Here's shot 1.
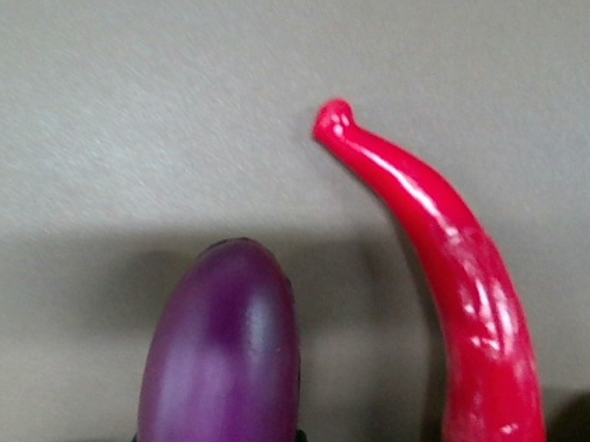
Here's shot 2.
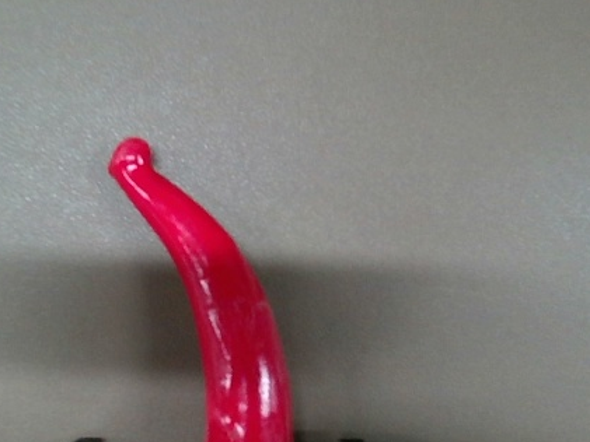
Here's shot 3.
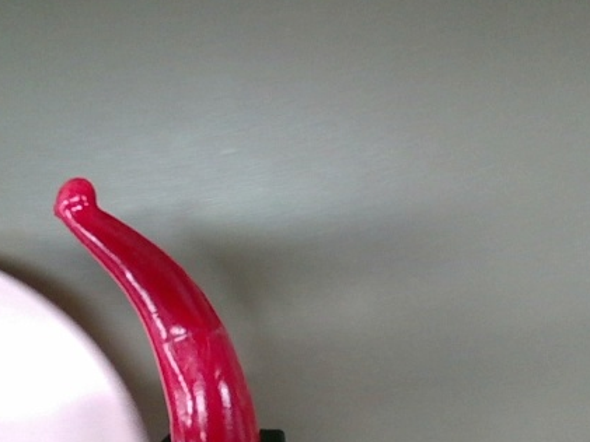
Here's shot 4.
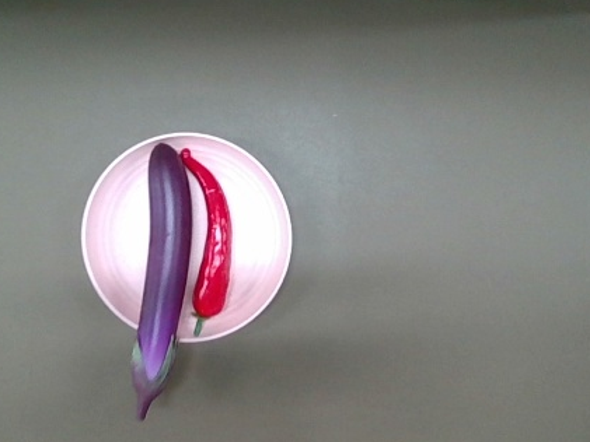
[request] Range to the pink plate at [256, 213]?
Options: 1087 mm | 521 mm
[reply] 521 mm
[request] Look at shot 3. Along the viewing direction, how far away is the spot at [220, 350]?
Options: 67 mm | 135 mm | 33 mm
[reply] 135 mm
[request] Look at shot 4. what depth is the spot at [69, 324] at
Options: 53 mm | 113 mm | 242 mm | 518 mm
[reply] 518 mm
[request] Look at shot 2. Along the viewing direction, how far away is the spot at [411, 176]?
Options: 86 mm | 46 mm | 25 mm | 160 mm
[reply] 160 mm
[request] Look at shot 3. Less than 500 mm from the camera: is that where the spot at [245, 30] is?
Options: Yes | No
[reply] Yes
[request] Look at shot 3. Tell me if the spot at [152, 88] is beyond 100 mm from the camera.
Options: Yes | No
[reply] Yes
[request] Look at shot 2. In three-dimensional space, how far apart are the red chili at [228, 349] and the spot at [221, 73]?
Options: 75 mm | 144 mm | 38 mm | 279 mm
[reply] 75 mm
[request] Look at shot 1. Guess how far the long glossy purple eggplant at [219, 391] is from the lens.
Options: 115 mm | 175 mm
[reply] 115 mm
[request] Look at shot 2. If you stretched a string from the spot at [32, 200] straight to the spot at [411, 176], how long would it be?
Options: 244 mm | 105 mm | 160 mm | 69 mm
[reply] 105 mm
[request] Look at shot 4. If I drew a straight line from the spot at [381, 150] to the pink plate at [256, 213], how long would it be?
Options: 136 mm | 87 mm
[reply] 136 mm
